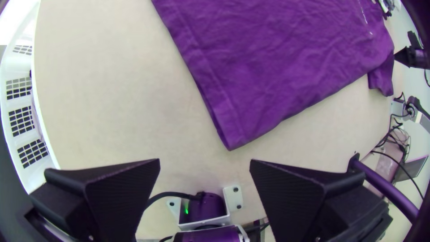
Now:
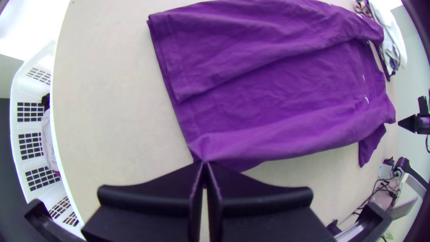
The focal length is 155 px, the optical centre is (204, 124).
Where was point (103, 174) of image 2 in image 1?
[74, 92]
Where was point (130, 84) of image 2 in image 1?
out of view
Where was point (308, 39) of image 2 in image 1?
out of view
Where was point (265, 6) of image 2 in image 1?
out of view
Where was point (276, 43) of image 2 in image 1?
out of view
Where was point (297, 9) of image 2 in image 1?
out of view
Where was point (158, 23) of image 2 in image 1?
out of view
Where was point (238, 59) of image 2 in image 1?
out of view
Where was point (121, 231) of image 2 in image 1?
on the gripper
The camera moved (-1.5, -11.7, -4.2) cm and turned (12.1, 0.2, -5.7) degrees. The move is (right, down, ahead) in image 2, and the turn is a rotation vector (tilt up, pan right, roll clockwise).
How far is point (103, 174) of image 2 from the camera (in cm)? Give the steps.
Match in image 1: (74, 92)
Lens distortion: too large to triangulate
Depth by eye ≈ 21.4 cm
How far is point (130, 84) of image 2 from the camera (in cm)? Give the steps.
Match in image 1: out of view, so can't triangulate
Depth by eye ≈ 20.8 cm
